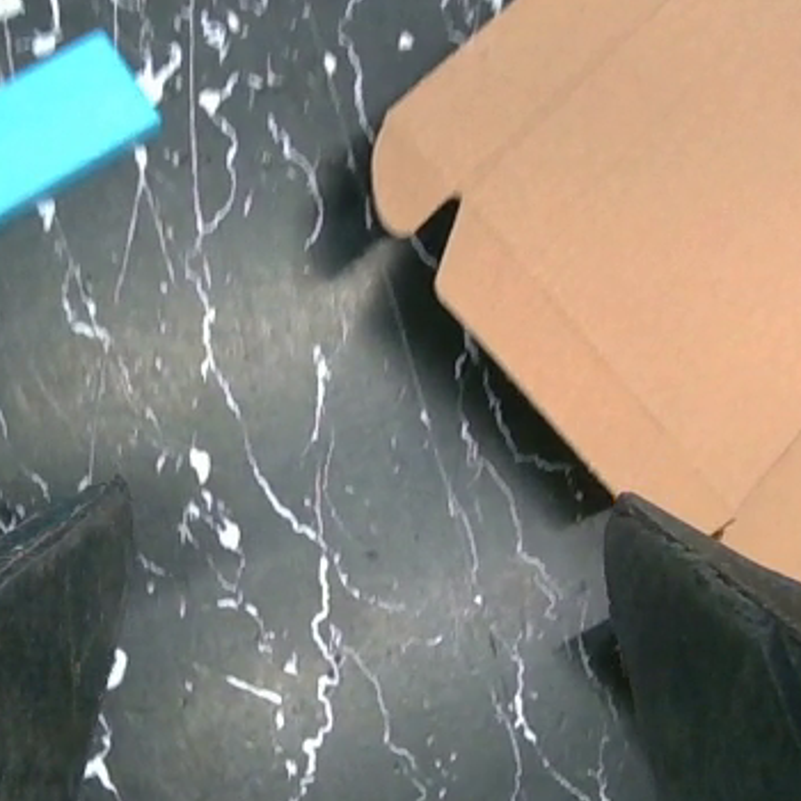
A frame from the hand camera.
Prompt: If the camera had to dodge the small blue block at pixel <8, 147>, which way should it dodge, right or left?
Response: right

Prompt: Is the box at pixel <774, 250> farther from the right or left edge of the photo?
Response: left

